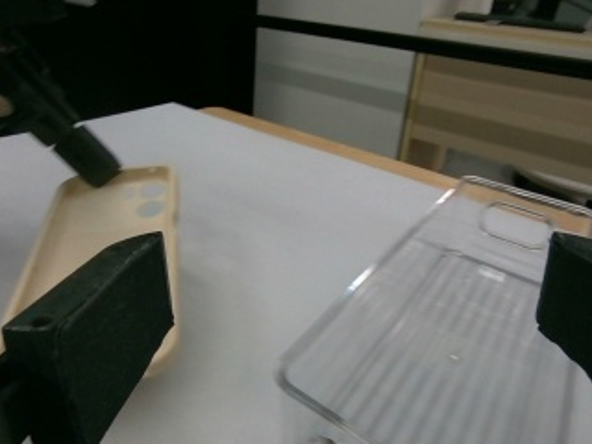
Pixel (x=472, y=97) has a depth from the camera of 137 cm.
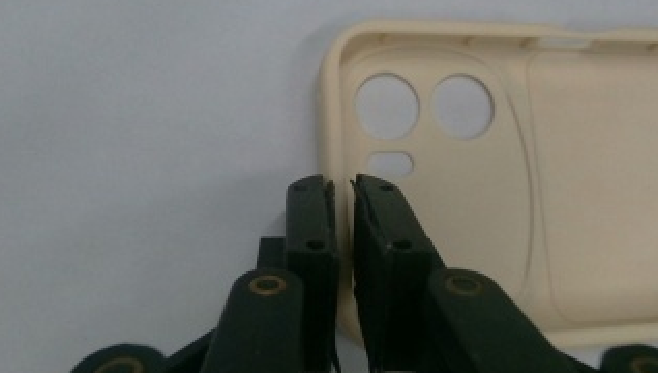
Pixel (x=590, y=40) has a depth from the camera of 13 cm.
